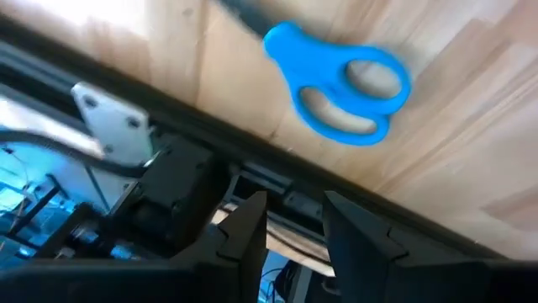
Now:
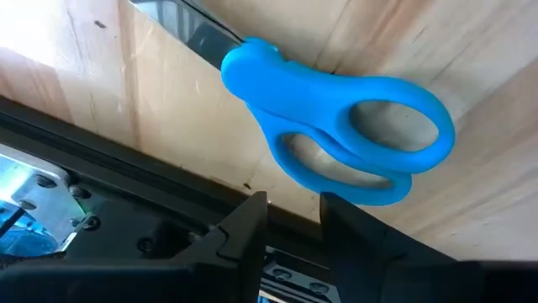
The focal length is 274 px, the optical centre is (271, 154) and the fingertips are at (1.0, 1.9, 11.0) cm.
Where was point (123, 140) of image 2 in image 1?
[185, 97]
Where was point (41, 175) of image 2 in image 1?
[131, 119]
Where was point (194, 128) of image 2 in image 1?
[239, 88]
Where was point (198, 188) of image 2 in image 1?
[238, 135]
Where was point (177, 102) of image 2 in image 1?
[230, 67]
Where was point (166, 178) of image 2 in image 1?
[214, 127]
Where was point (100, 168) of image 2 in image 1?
[168, 117]
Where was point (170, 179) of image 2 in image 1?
[218, 128]
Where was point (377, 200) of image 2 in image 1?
[368, 140]
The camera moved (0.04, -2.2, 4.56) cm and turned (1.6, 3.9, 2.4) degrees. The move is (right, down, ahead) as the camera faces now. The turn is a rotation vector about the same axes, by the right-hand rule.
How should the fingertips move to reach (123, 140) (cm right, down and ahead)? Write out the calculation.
Same point in image 1: (185, 97)
Lens distortion: small
Corrected for the turn = (185, 97) rotated by (-1.6, -3.9, -2.4) degrees = (162, 108)
Shift in x = 162 − 123 = 39 px
Pixels from centre = 162 − 271 = -109 px
Depth = (focal length × move right − pixels from centre × move ahead) ÷ shift = (274 × 0.04 − (-109) × 4.56) ÷ 39 = (10.96 − (-497.04)) ÷ 39 = 508 ÷ 39 = 13.0 cm
Right of the camera = (x − centre x) × depth ÷ focal length = (123 − 271) × 13.0 ÷ 274 = -7.0 cm
Down from the camera = (y − centre y) × depth ÷ focal length = (140 − 154) × 13.0 ÷ 274 = -0.7 cm
Offset = (right, down, depth) − fingertips = (-7.0, -0.7, 13.0) − (1.0, 1.9, 11.0) = (-8.0, -2.6, 2.0) cm
Between the fingers? no
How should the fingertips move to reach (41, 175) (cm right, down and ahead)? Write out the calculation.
Same point in image 1: (131, 119)
Lens distortion: small
Corrected for the turn = (131, 119) rotated by (-1.6, -3.9, -2.4) degrees = (106, 132)
Shift in x = 106 − 41 = 65 px
Pixels from centre = 106 − 271 = -165 px
Depth = (focal length × move right − pixels from centre × move ahead) ÷ shift = (274 × 0.04 − (-165) × 4.56) ÷ 65 = (10.96 − (-752.4)) ÷ 65 = 763.36 ÷ 65 = 11.7 cm
Right of the camera ≈ -10.0 cm
Down from the camera ≈ 0.9 cm
Offset = (right, down, depth) − fingertips = (-10.0, 0.9, 11.7) − (1.0, 1.9, 11.0) = (-11.0, -1.0, 0.7) cm
Between the fingers? no
